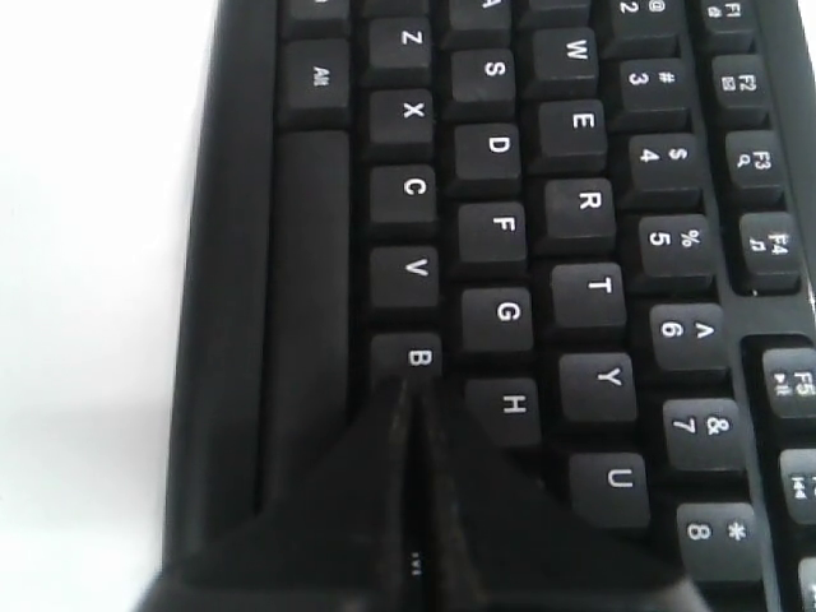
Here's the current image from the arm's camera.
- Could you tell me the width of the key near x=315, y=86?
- Just about 0.6 in.
